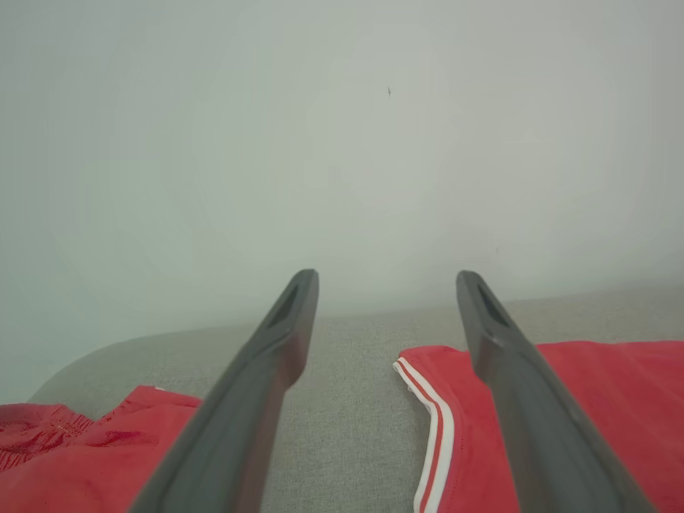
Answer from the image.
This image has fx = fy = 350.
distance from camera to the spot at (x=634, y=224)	0.538 metres.
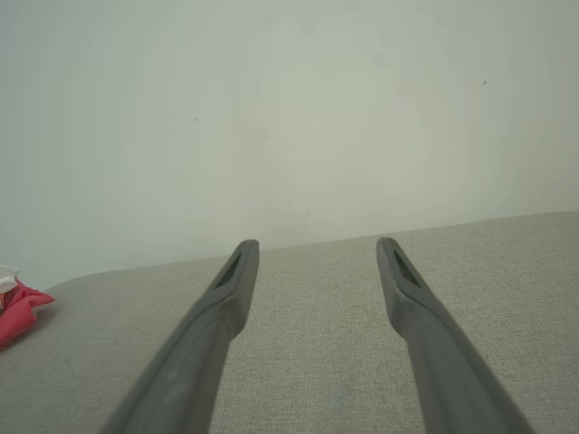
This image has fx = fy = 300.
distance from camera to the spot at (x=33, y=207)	0.839 metres.
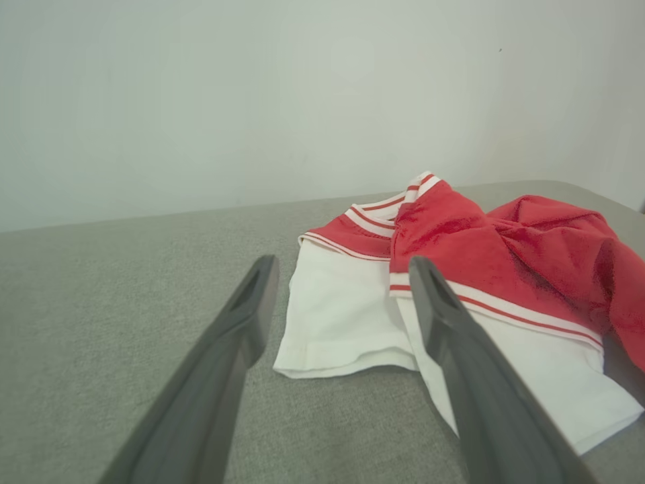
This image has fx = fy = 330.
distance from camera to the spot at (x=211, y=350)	0.072 metres.
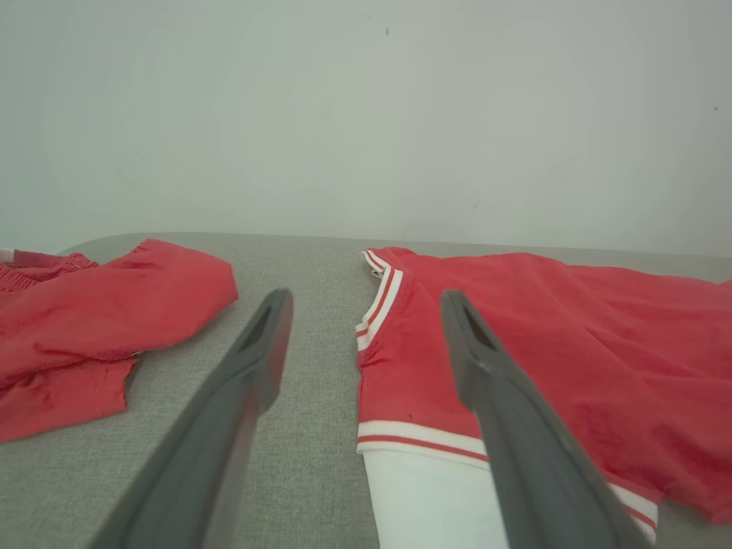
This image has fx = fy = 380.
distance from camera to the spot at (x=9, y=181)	0.557 metres.
